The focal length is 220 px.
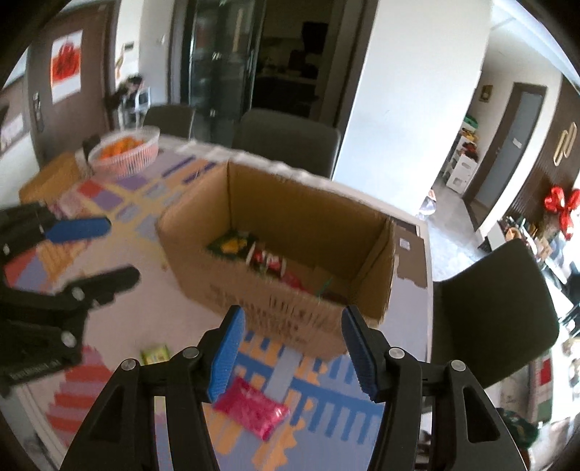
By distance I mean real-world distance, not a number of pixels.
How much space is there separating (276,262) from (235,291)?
0.447 feet

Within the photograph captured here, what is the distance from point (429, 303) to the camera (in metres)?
0.356

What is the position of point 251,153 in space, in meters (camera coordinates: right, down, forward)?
(-0.144, -0.330, 0.711)

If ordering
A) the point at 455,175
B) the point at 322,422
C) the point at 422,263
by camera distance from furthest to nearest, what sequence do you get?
the point at 455,175 → the point at 422,263 → the point at 322,422

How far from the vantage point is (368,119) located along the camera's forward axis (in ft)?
3.357

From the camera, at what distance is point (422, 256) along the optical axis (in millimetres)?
441

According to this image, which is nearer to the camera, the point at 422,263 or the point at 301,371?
the point at 301,371

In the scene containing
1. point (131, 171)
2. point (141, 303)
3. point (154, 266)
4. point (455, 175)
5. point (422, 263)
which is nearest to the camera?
point (141, 303)

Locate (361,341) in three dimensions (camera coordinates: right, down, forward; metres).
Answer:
(0.029, 0.038, 0.085)

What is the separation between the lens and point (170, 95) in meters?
1.351

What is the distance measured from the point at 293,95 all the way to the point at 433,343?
3272 mm

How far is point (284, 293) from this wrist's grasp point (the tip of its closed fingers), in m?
0.041

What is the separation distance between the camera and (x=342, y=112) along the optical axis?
105.4 centimetres

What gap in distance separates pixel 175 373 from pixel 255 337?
0.231 metres

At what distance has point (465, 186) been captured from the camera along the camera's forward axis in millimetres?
2483

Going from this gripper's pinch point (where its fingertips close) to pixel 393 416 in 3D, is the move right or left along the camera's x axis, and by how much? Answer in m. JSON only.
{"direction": "right", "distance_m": 0.027}

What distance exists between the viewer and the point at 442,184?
2.693 meters

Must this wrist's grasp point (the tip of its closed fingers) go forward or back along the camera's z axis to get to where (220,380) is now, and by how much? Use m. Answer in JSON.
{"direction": "back", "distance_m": 0.057}

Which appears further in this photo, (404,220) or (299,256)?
(404,220)

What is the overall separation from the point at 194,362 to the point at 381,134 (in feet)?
4.266

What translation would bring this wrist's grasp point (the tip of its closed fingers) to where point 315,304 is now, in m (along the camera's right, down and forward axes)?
(0.016, 0.005, 0.036)

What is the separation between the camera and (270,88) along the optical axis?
8.730ft

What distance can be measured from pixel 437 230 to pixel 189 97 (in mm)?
2570

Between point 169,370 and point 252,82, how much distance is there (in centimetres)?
166.2

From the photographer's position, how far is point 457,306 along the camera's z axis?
561 mm

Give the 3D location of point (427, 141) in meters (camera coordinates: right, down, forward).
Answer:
(0.732, -0.587, 0.953)

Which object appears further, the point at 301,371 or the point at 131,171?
the point at 131,171
